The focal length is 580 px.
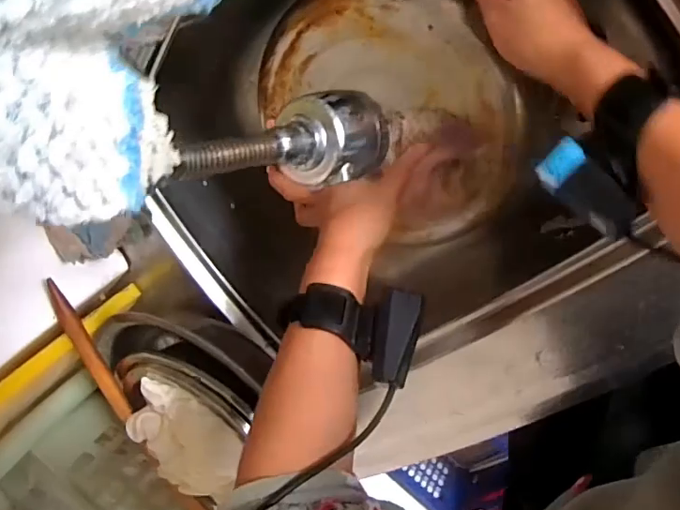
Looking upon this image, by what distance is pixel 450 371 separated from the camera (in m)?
0.49

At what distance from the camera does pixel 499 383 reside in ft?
1.53

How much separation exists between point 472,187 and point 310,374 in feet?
0.62

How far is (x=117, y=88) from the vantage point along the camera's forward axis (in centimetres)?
14.8

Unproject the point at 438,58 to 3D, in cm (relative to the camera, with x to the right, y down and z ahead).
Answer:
(6.9, -14.2, 39.8)

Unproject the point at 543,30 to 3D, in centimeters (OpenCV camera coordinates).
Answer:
(12.0, -13.5, 31.3)

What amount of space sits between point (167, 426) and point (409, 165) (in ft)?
1.10

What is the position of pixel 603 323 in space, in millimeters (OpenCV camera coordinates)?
(197, 57, 405)

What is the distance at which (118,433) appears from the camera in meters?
0.66

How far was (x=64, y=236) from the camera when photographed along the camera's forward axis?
52.8 cm

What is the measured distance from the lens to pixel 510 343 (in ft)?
1.47

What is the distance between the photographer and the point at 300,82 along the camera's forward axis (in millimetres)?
461

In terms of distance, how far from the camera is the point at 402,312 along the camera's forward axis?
40.8 centimetres

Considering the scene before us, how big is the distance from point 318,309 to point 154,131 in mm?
239

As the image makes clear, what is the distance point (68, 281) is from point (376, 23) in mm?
396

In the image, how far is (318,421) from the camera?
0.36 meters
